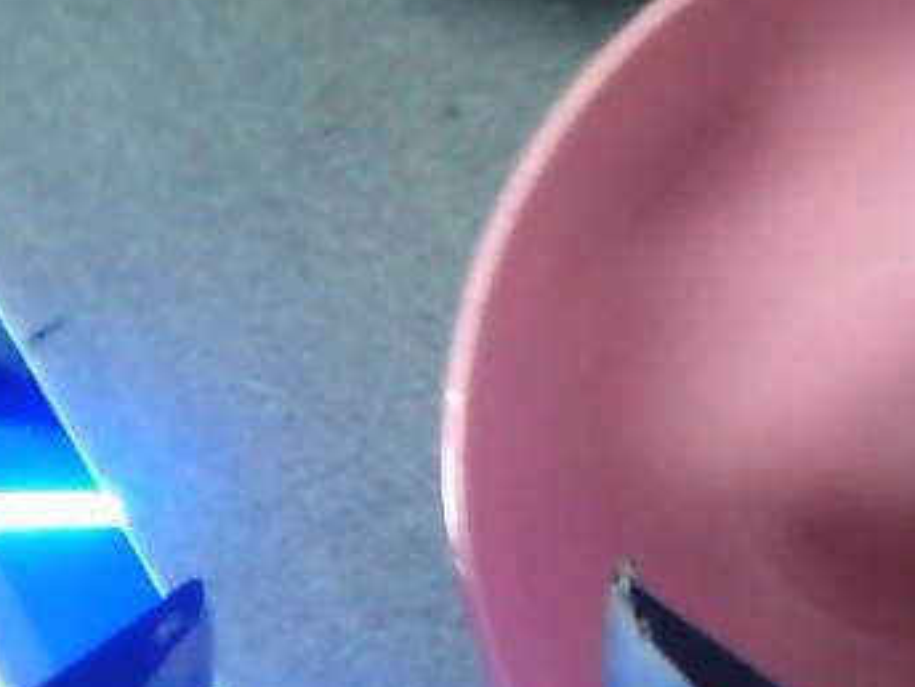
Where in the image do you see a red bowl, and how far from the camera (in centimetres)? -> (895, 355), 22.2 cm
